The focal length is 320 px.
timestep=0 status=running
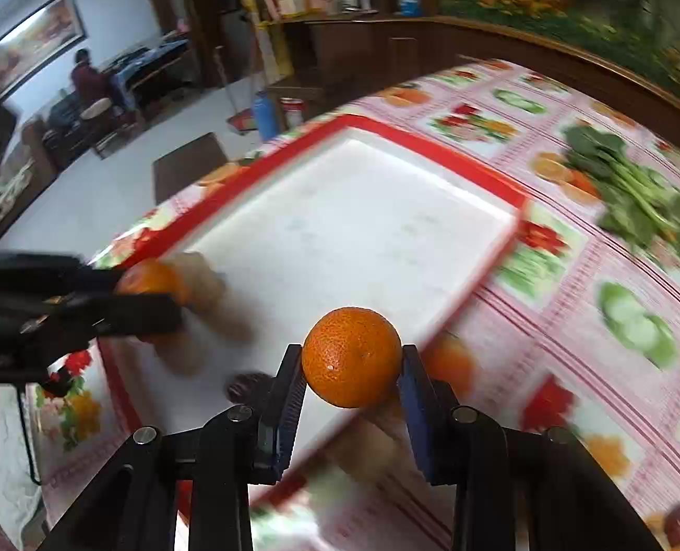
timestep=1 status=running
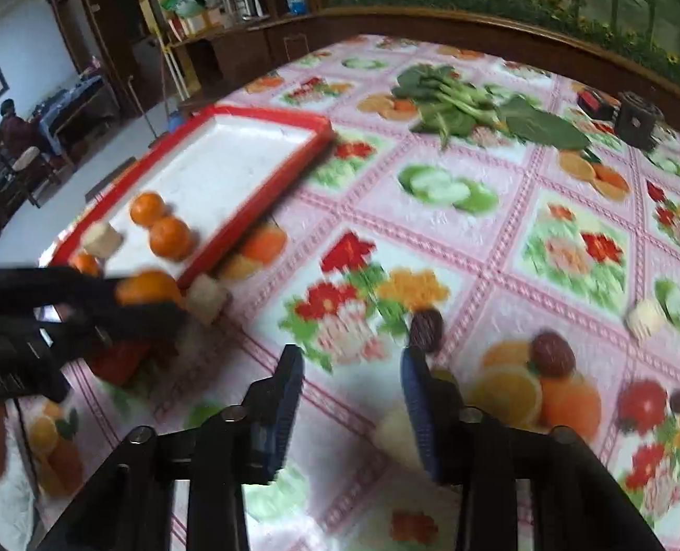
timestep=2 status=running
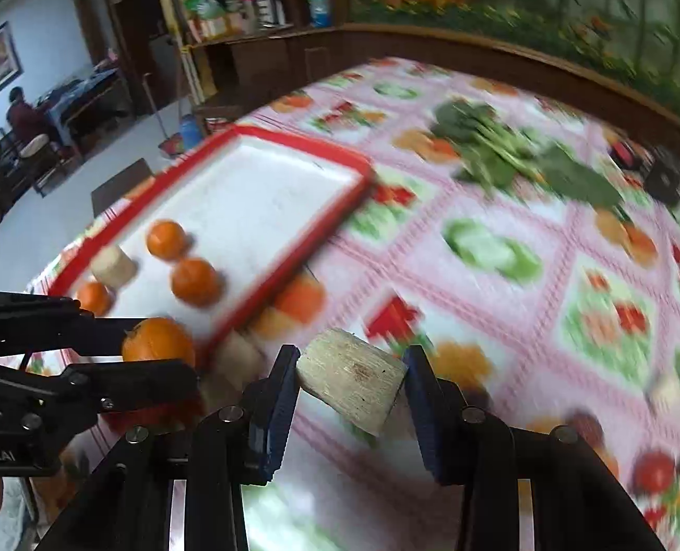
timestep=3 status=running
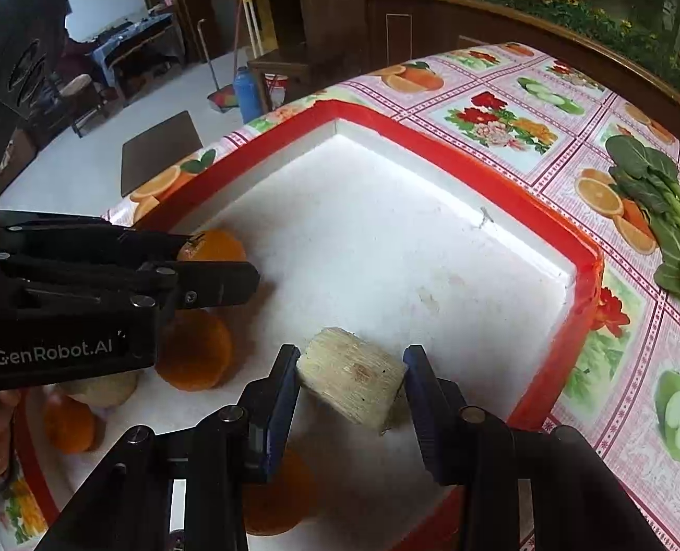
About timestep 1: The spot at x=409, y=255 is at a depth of 0.213 metres.
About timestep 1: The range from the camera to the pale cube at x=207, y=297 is 0.195 metres.
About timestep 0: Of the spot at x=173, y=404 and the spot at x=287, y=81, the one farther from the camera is the spot at x=287, y=81.
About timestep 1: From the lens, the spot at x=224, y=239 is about 0.221 metres away.
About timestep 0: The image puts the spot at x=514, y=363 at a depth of 0.161 metres.
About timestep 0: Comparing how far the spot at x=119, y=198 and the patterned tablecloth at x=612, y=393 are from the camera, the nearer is the patterned tablecloth at x=612, y=393.
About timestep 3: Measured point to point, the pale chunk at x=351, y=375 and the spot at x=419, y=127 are 0.205 metres apart.
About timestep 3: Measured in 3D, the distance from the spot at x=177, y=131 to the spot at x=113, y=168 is 1.397 metres.
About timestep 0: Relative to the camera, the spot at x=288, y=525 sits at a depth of 0.127 metres.
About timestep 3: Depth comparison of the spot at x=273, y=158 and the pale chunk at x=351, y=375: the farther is the spot at x=273, y=158.
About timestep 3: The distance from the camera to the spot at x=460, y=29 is 0.860 metres.
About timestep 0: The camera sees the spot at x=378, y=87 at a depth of 1.281 metres.
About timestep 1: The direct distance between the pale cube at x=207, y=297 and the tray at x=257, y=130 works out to 0.237 metres.
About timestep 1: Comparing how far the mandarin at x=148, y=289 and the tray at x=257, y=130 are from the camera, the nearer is the mandarin.
